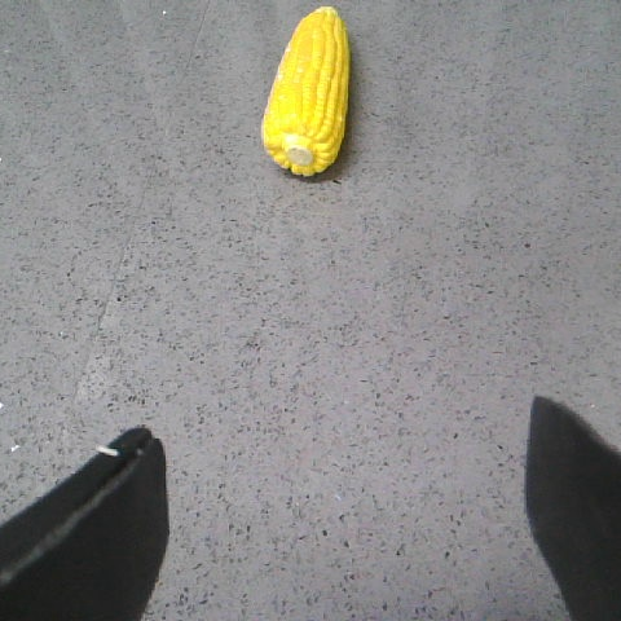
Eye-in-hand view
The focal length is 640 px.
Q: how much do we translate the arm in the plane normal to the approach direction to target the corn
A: Left: 1.0 inches; up: 1.2 inches
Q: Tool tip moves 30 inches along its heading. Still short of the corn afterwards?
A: No
